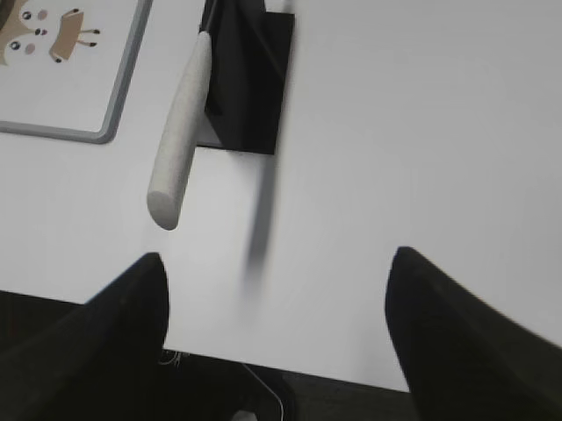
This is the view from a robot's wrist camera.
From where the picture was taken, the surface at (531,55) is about 421 mm away.
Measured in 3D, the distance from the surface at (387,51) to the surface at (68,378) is 424 mm.
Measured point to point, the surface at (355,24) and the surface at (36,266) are 383 mm apart.
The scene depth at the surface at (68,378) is 67 mm.
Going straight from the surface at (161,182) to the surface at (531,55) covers 377 mm.
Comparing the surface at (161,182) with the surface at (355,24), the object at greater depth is the surface at (355,24).
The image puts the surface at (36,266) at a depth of 394 mm.
